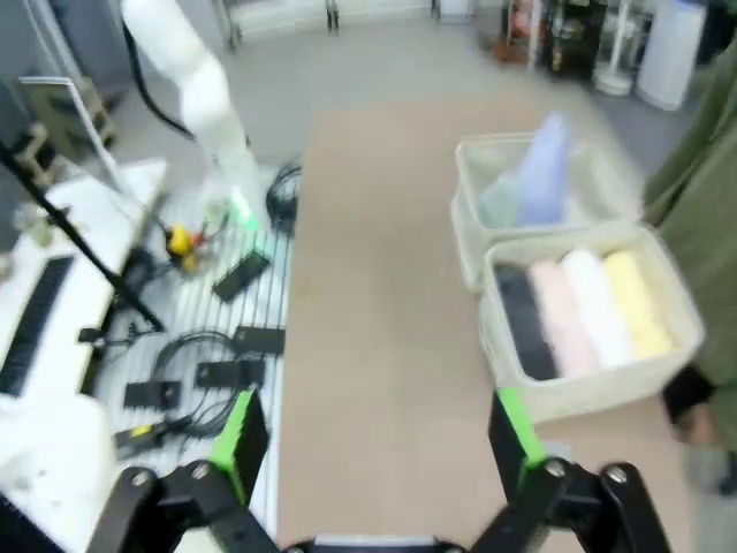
### Distance between the grey roll near 524,324 and the yellow roll near 636,298 please
[millimetres] Number only.
203

### Camera-to-white roll near 595,303 range, in millimetres? Number only.
546

### When you look at this picture and think about how far things are from the camera, which would you say is nearer, the grey roll near 524,324 or the surface at 194,235?
grey roll near 524,324

